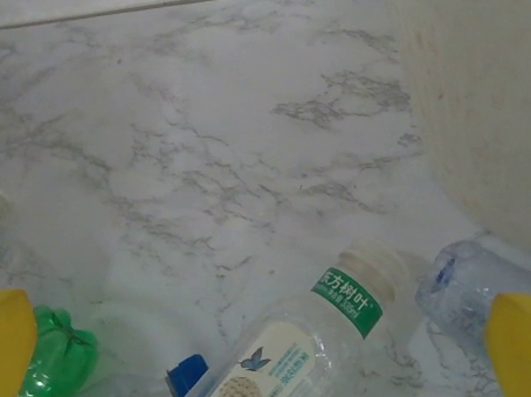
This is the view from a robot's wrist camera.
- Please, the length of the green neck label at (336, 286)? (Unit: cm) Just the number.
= 3.8
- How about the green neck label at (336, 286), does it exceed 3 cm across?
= no
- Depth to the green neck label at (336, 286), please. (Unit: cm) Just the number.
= 25.9
